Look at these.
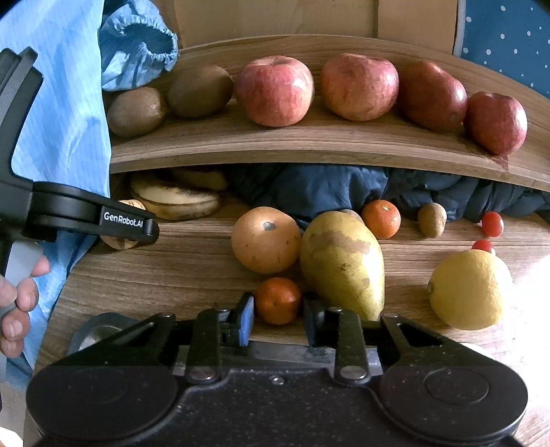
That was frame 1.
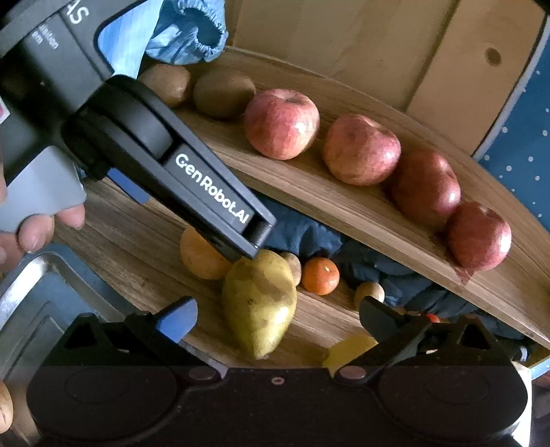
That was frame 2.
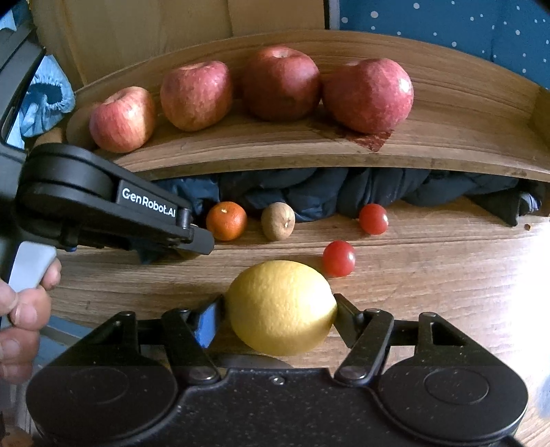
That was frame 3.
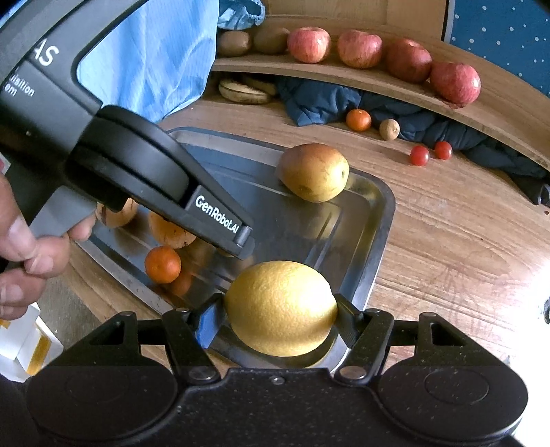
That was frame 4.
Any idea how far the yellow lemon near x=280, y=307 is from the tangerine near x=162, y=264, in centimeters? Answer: 11.8
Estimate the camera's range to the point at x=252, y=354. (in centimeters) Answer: 15.6
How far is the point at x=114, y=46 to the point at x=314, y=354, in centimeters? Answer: 44.4
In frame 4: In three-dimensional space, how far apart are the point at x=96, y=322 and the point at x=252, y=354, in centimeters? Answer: 14.7
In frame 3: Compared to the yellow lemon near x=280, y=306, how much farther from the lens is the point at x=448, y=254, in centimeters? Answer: 7.4
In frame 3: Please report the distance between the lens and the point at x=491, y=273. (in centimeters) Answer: 16.5
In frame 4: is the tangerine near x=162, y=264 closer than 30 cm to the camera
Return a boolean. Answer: true
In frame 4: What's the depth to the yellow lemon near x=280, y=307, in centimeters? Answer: 10.9
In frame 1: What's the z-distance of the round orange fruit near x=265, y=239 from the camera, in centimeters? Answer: 16.6
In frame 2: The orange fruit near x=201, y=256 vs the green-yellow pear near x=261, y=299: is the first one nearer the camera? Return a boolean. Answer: false
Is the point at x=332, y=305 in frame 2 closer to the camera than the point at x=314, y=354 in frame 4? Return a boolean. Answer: false
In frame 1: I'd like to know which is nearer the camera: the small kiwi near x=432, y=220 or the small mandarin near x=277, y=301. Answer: small mandarin
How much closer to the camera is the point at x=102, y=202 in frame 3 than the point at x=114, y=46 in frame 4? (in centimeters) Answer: 16.5
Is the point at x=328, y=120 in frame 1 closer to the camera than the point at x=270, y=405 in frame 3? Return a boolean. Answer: false
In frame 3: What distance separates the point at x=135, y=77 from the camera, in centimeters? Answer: 20.4
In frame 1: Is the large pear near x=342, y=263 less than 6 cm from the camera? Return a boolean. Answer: false
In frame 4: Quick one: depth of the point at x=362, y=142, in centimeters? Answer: 29.8
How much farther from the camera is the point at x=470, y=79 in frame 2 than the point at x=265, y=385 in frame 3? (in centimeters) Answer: 10.9
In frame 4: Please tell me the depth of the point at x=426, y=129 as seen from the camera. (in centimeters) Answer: 28.3
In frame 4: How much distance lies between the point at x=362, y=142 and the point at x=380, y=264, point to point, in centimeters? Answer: 18.3
